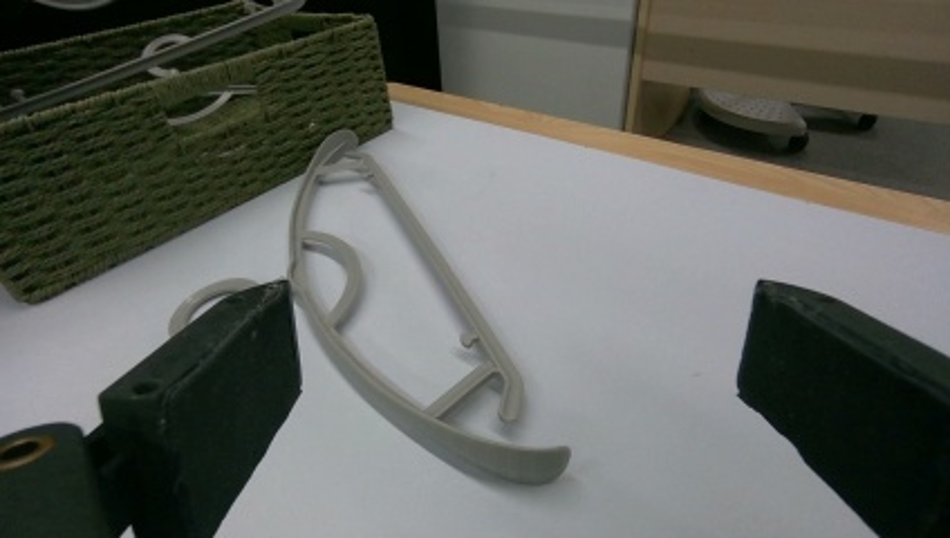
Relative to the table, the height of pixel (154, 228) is 1.8 centimetres.
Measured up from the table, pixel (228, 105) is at 8.6 centimetres.
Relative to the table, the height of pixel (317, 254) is 0.0 centimetres.
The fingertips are 14.8 centimetres off the table.
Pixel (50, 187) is 7.5 centimetres above the table.
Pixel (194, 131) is 7.5 centimetres above the table.
